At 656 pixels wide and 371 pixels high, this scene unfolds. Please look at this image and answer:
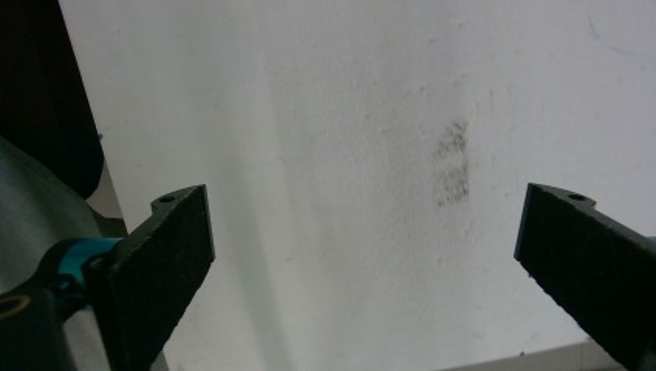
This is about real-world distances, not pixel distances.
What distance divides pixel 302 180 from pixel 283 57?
0.074 metres

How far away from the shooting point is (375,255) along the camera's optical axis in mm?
227

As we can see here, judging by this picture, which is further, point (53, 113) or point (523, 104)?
point (53, 113)

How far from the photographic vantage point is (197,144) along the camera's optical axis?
205mm

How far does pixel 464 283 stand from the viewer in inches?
9.29

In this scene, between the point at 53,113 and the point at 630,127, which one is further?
the point at 53,113

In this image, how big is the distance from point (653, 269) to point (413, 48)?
17.0cm

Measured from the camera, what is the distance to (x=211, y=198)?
212 millimetres

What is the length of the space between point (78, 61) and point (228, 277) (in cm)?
15.7

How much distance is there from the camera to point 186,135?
0.666ft

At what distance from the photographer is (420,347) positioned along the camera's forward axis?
0.245 m

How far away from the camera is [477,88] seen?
208 millimetres

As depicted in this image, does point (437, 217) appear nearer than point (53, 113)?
Yes

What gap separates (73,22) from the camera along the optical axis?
187 millimetres

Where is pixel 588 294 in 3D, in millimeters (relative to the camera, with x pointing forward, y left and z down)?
(76, -60, 25)

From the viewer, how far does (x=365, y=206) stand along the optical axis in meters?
0.220

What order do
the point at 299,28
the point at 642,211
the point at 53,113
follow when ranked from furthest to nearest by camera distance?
the point at 53,113 > the point at 642,211 > the point at 299,28

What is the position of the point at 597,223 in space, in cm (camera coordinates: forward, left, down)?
(7.3, -6.0, 0.8)

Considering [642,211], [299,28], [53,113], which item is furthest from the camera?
[53,113]

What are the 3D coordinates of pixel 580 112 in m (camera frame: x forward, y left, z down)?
(0.216, -0.165, -0.048)

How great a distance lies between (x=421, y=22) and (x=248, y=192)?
0.147 meters

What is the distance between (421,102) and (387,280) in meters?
0.121

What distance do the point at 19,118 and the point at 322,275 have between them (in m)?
0.307
